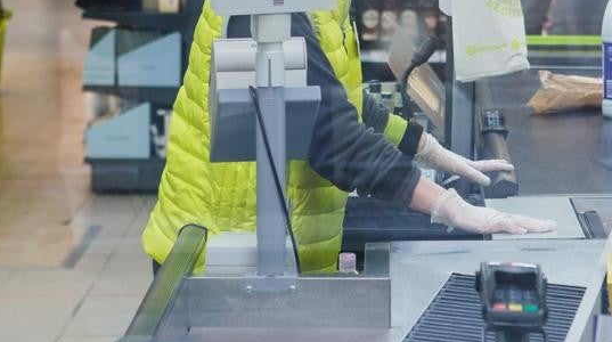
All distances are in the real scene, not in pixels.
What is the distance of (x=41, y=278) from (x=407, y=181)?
3085 millimetres

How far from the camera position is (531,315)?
7.45 ft

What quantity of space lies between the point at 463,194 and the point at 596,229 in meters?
0.41

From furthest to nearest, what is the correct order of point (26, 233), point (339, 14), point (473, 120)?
point (26, 233) > point (473, 120) > point (339, 14)

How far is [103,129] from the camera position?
6.57 meters

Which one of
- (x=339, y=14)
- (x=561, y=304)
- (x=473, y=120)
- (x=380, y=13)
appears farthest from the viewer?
(x=380, y=13)

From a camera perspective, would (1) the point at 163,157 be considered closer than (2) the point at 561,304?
No

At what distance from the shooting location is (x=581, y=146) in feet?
10.6

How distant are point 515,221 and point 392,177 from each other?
0.74ft

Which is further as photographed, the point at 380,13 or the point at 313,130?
the point at 380,13

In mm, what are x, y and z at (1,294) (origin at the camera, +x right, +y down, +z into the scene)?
(-960, 390, 5578)

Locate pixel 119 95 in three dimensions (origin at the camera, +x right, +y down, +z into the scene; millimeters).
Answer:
(-707, -287, 6647)

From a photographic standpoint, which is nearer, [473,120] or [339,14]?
[339,14]

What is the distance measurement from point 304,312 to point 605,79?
1175 millimetres

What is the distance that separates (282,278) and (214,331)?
15cm

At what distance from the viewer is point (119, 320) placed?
530 centimetres

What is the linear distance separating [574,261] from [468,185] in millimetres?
594

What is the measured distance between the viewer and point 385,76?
3.38 meters

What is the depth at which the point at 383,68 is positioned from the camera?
3.45 m

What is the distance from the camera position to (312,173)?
9.02ft

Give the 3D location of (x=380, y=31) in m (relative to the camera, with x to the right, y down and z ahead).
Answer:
(0.17, -0.33, 4.11)

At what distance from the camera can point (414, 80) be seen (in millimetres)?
3295

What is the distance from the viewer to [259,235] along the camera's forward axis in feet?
8.40
